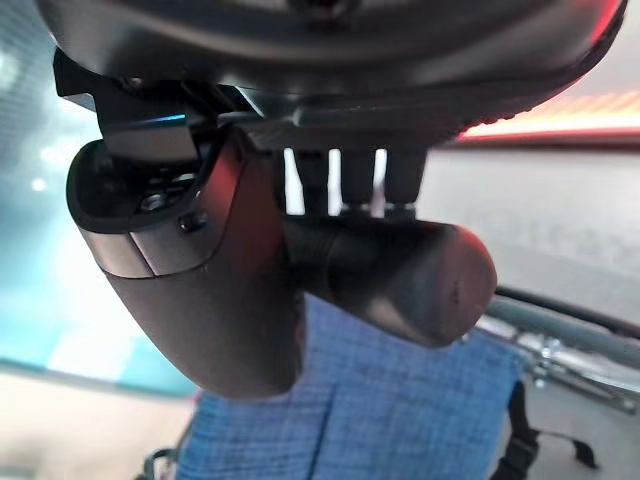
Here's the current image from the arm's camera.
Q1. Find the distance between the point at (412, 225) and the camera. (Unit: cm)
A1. Roughly 8.7 cm.

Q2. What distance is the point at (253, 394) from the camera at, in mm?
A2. I'd say 85 mm.

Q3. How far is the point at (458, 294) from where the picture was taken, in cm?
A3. Looks like 8.3 cm.

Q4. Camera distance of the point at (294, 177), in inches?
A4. Maybe 4.9 in.

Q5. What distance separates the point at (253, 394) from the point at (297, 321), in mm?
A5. The distance is about 23 mm.

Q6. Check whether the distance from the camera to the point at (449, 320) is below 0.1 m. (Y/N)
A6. Y

